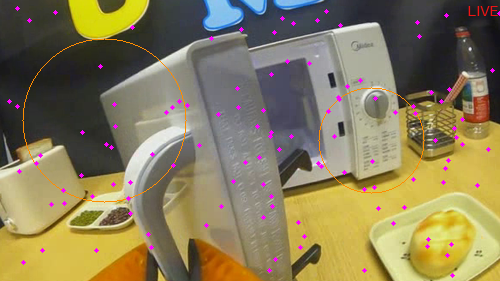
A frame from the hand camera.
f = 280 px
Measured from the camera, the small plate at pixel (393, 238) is 27 cm away.
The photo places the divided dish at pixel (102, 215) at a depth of 45 cm.
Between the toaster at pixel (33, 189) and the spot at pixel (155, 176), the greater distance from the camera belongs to the toaster at pixel (33, 189).
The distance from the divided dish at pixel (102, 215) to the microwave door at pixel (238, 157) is 45 cm.
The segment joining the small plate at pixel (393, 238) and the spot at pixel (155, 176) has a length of 28 cm.
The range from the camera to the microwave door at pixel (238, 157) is 12 cm.
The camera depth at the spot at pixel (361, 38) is 33 cm.
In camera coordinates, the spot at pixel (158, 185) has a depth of 11 cm.
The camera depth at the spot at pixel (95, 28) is 67 cm.
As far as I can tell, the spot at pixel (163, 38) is 67 cm from the camera.
